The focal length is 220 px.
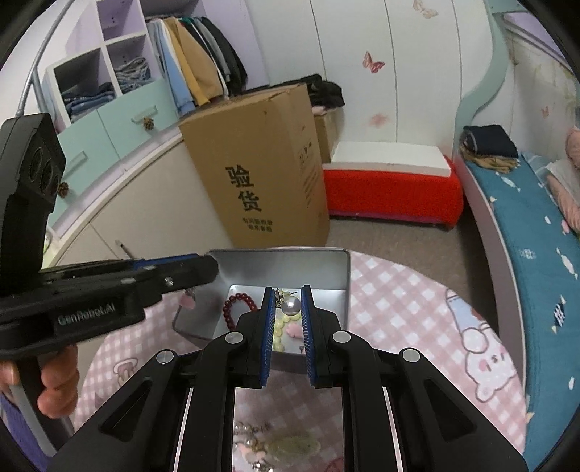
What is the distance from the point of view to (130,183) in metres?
0.619

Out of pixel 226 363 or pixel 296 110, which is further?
pixel 296 110

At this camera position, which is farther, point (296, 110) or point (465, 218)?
point (465, 218)

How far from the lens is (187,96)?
0.759 meters

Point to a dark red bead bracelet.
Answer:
(235, 305)

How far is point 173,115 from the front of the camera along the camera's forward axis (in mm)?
807

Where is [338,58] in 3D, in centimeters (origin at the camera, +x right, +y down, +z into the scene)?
(28.5, -100.6, 90.2)

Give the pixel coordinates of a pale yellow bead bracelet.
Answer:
(281, 327)

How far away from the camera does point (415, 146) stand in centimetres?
107.9

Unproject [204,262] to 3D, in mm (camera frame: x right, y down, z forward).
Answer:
(-52, 13, 135)

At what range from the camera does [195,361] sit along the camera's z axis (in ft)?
0.231

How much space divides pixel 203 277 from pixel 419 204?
118.4cm

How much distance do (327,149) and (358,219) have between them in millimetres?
482

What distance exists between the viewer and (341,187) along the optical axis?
1.129 metres

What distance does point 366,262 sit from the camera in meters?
0.249

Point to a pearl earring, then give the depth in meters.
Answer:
(290, 306), 0.126 meters

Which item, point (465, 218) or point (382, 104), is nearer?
point (382, 104)

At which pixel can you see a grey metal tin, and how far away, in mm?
(337, 268), 204 mm

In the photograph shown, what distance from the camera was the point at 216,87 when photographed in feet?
2.756

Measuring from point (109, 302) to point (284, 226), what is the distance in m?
0.899

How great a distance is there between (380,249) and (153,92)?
1343 millimetres
